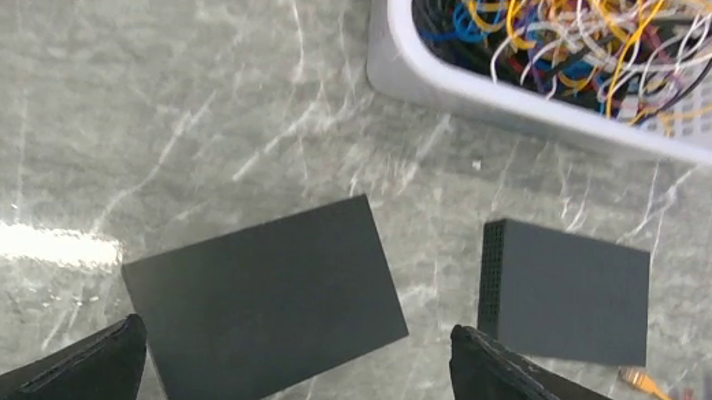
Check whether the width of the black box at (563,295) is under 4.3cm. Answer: no
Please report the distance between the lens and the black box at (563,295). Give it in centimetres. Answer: 41.2
